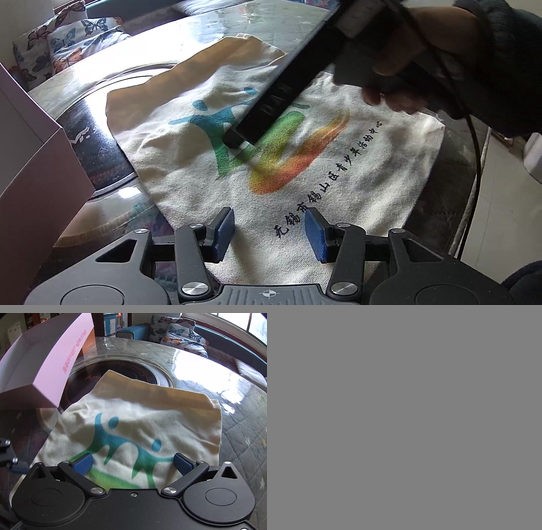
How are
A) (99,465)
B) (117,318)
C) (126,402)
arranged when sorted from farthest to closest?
(117,318) → (126,402) → (99,465)

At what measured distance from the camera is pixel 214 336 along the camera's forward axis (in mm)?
1131

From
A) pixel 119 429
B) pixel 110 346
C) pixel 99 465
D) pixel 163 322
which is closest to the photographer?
pixel 99 465

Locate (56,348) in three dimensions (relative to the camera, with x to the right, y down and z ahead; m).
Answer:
(-0.141, -0.135, 0.163)

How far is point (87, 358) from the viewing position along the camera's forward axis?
0.338m

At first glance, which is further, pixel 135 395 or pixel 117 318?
pixel 117 318

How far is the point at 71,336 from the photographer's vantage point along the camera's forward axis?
204 mm

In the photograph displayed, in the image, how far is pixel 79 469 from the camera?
0.336 ft

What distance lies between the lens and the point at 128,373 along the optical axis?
279 millimetres

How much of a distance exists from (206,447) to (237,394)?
0.243 metres

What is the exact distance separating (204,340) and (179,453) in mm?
1812

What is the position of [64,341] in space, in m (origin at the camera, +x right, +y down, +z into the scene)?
(-0.140, -0.165, 0.182)

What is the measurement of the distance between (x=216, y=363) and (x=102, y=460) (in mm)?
504

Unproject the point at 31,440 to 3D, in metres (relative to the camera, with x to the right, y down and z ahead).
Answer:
(-0.181, 0.030, 0.166)

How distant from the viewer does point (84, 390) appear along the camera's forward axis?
0.793ft

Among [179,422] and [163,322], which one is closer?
[179,422]

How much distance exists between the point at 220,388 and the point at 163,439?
23.8 centimetres

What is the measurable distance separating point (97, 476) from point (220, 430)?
18.3 cm

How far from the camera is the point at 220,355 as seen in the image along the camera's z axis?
1245 mm

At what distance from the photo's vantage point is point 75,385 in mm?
255

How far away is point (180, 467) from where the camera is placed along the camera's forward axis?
0.376 ft

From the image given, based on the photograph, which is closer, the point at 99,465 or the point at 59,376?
the point at 99,465

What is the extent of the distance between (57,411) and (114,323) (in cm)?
342.1
